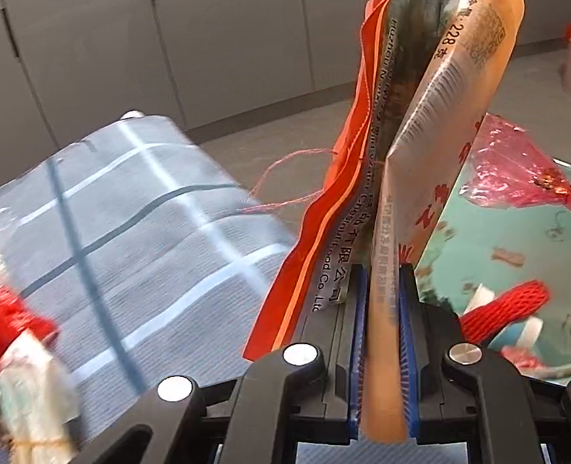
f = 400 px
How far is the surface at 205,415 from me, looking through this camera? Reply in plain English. Roughly 7.5 centimetres from the viewpoint.
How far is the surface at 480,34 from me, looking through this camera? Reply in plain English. Roughly 9.7 centimetres from the viewpoint.
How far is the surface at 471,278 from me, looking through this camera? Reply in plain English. Roughly 41.1 centimetres from the viewpoint.
